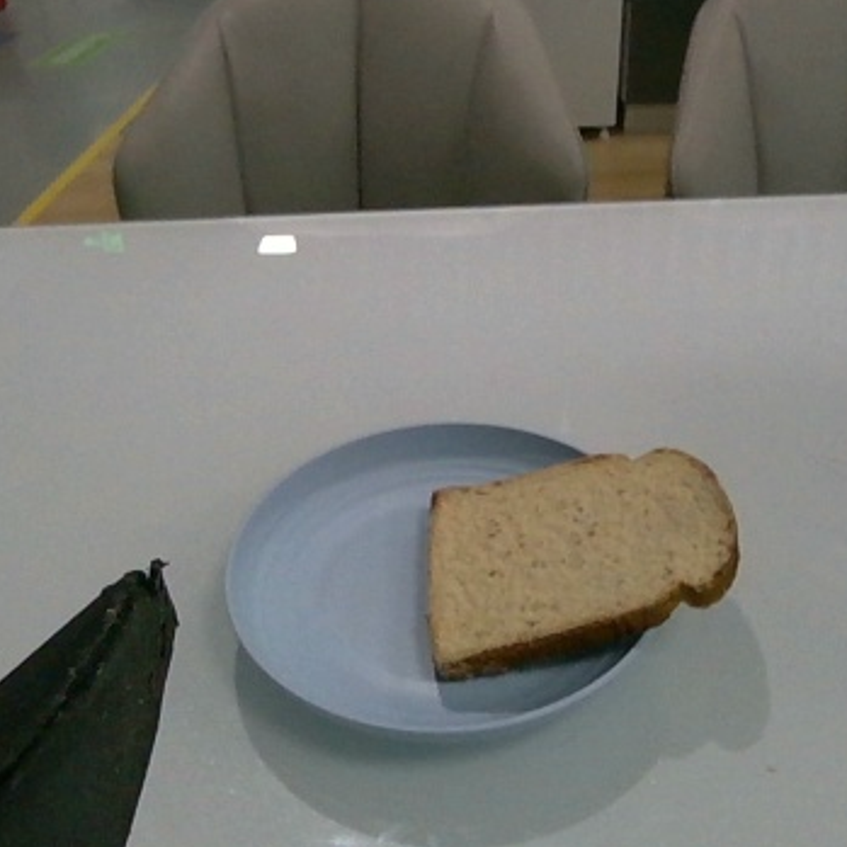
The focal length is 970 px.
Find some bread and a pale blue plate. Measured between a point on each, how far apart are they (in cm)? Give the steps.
Bread: at (569, 552), depth ≈ 42.0 cm
Pale blue plate: at (331, 583), depth ≈ 45.0 cm
Difference in the image plane ≈ 10.9 cm
Depth difference = 45.0 − 42.0 = 3.0 cm
Distance = √(difference in the image plane² + depth difference²) = √(10.9² + 3.0²) = 11.3 cm
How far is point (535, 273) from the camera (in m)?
0.753
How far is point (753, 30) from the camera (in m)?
0.988
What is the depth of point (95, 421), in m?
0.594
